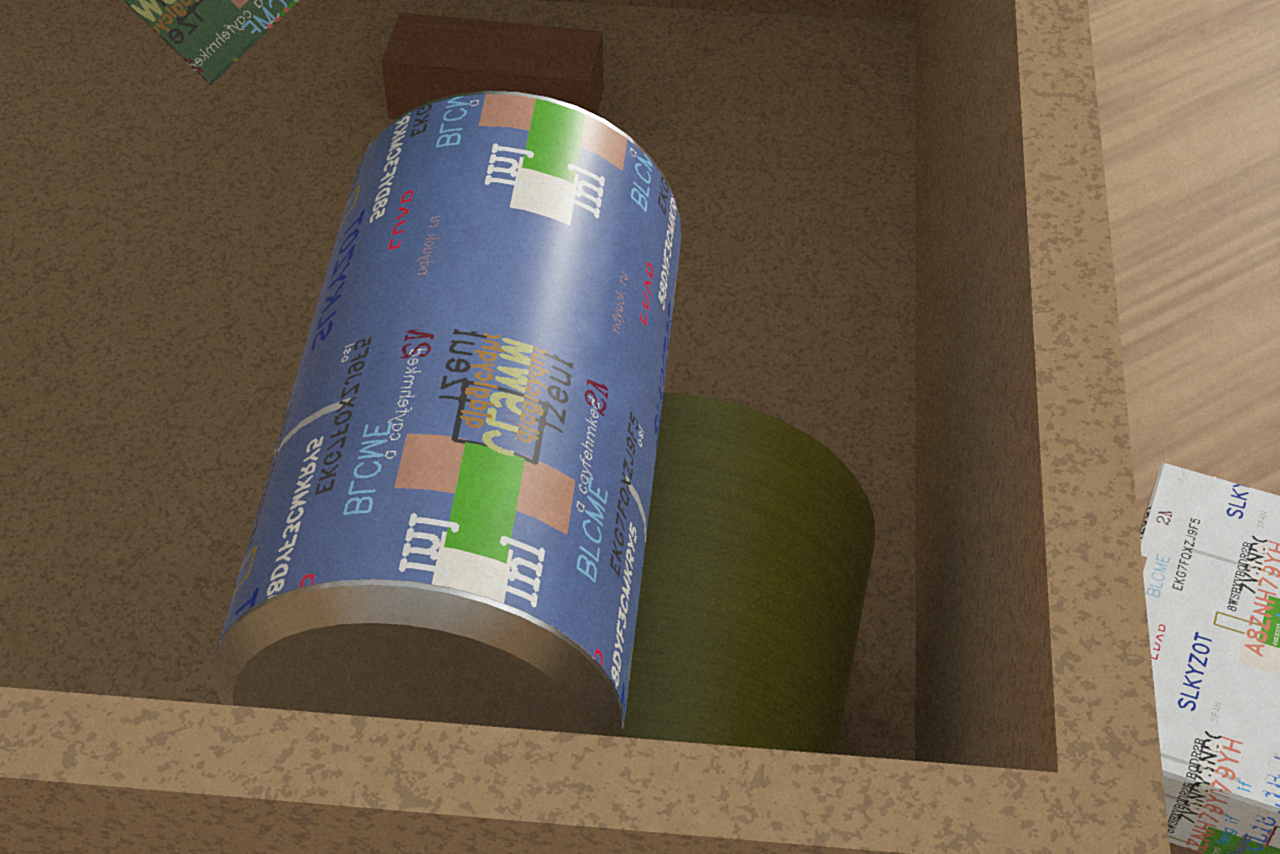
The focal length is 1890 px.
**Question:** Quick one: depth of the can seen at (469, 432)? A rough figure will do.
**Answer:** roughly 298 millimeters

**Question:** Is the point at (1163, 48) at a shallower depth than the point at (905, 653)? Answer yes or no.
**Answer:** no

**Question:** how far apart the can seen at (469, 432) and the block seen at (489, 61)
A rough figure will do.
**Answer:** roughly 282 millimeters

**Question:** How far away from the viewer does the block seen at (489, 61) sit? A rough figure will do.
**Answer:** roughly 557 millimeters

